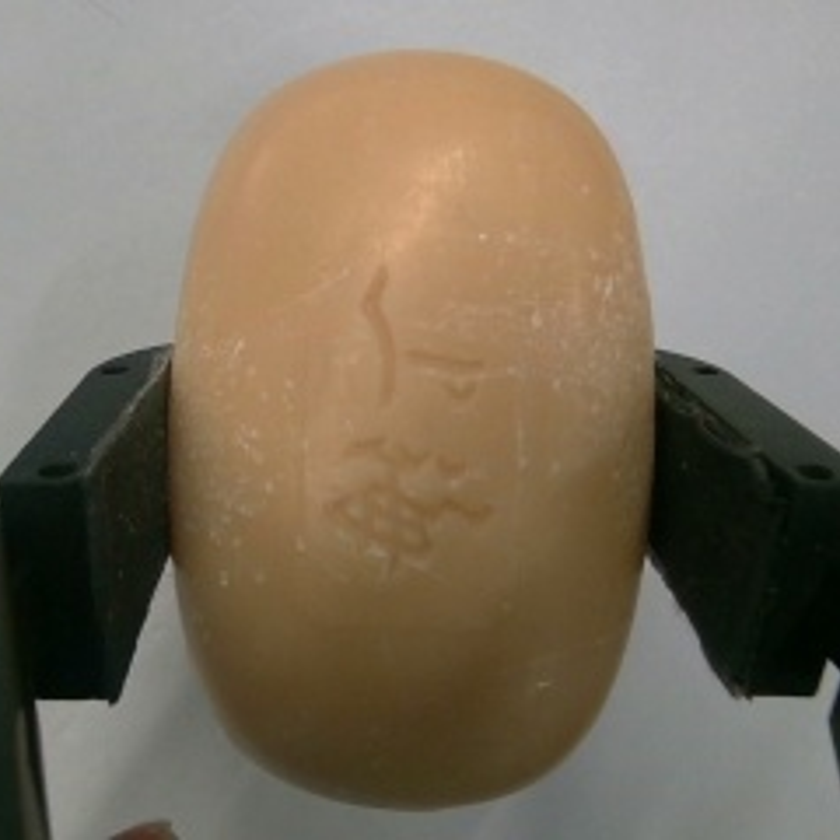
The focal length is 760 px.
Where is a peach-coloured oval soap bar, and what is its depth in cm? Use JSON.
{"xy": [411, 411], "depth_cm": 7.3}
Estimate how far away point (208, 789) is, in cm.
13.7
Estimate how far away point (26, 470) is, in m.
0.07
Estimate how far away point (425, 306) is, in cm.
7.3
